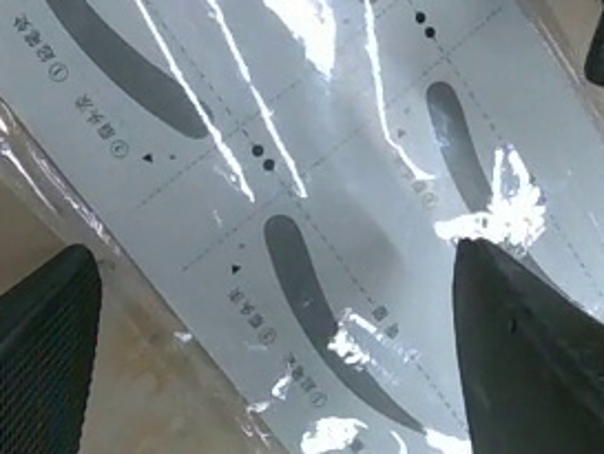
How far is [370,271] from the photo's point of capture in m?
0.17

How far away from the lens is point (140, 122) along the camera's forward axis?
0.494 ft

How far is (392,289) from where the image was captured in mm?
171

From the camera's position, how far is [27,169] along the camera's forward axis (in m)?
0.15

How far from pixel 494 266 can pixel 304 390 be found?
50 millimetres

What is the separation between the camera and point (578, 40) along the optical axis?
17.5cm

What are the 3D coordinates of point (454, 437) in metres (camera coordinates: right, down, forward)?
(0.028, 0.038, 0.181)

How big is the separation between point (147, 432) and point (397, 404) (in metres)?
0.04

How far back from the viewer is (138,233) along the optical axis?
154 millimetres

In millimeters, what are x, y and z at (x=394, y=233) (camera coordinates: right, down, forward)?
(16, 1, 169)

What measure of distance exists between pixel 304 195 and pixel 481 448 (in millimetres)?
52

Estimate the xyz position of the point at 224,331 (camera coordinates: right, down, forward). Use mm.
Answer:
(-13, 17, 162)

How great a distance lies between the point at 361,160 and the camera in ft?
0.54

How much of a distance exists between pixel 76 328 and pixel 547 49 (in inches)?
3.84

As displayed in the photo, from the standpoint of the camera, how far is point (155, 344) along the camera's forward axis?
0.16 m

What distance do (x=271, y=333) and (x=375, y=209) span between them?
0.091 feet

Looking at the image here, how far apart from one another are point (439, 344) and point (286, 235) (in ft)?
0.12

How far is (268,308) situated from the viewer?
16.3cm
